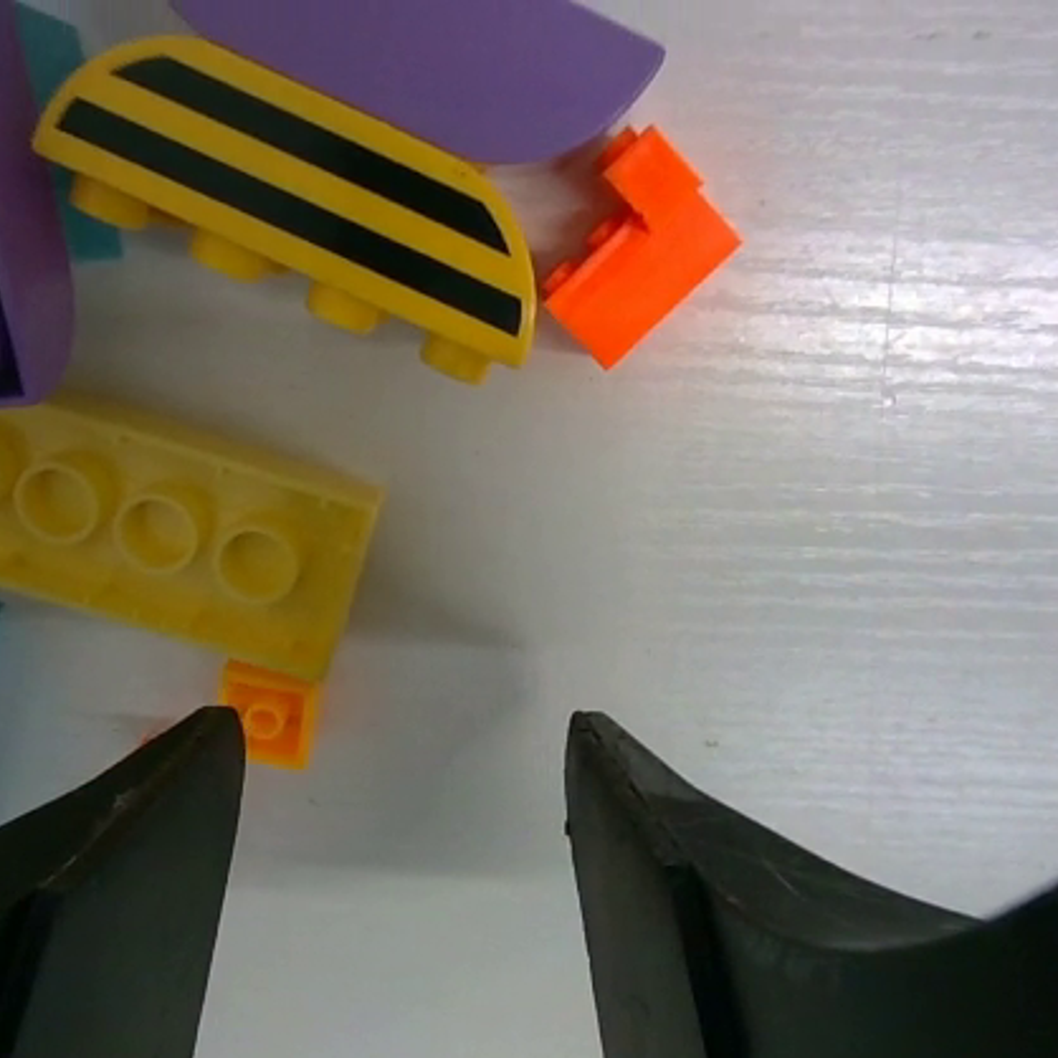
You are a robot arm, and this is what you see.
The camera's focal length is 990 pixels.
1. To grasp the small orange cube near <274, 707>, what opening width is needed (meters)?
To fit around the small orange cube near <274, 707>, the fingers should spread 0.016m.
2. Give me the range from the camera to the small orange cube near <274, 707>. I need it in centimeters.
In this image, the depth of the small orange cube near <274, 707> is roughly 16.4cm.
